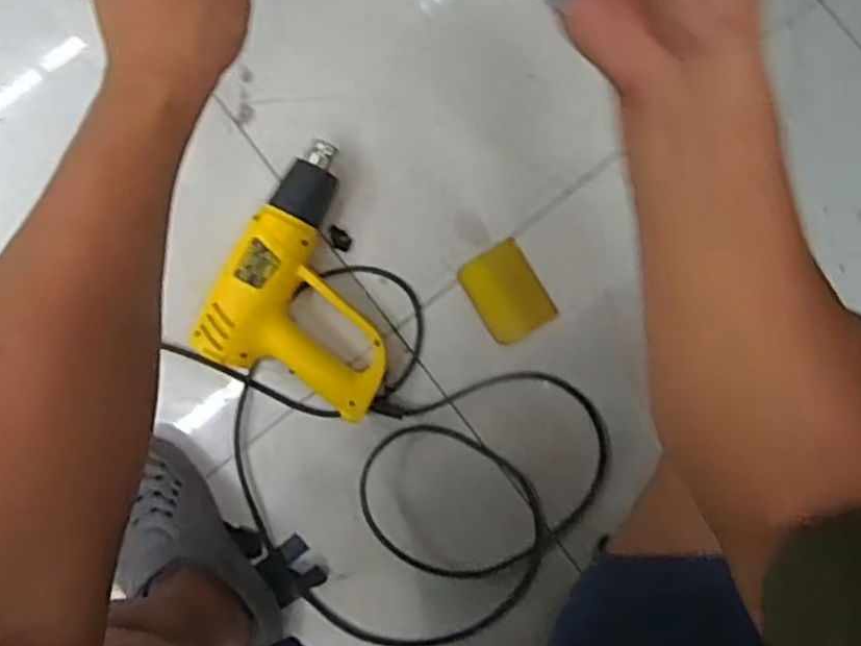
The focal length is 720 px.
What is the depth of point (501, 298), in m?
0.784
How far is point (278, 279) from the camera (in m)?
0.730
